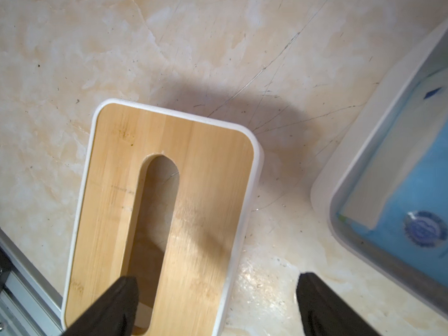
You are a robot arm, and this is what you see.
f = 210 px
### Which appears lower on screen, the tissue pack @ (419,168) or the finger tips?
The finger tips are lower in the shot.

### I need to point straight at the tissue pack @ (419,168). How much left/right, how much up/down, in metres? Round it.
Slide 0.09m to the right and 0.05m up.

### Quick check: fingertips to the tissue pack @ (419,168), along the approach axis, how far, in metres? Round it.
It's 0.02m.

